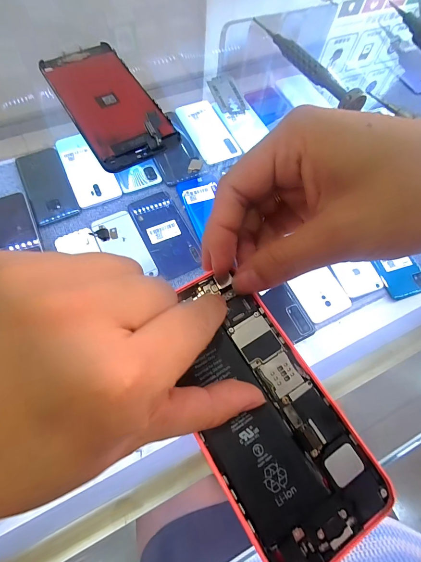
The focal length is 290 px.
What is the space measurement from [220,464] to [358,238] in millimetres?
107

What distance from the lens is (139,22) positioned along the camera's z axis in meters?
1.177

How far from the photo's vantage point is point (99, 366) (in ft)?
0.216

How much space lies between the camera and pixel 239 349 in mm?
140

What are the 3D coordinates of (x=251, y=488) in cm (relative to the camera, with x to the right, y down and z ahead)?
(1.7, 8.4, 11.9)

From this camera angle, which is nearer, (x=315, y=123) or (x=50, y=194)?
(x=315, y=123)

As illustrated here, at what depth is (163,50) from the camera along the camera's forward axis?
1.259 meters

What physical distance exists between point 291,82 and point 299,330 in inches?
24.14

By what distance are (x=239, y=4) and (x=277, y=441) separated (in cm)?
174.6

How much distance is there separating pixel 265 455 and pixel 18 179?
0.577 meters

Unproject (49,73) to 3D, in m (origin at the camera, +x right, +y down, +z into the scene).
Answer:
(-0.117, -0.150, 0.213)

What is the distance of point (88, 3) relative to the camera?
105.8 centimetres

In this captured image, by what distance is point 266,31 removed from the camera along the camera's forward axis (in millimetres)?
1367

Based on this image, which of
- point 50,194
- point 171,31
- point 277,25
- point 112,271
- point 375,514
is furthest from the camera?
point 277,25

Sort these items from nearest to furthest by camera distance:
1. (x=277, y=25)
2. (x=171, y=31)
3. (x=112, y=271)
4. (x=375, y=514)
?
(x=112, y=271)
(x=375, y=514)
(x=171, y=31)
(x=277, y=25)

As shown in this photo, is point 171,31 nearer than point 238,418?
No

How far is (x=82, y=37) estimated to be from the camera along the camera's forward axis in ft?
3.597

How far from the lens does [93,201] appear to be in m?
0.497

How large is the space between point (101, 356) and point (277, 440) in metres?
0.095

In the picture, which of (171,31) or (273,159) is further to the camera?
(171,31)

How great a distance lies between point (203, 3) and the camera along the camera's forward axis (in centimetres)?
122.0

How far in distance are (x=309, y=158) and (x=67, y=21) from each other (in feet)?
4.578

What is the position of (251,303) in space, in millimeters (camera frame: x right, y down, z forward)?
(21, 12, 149)
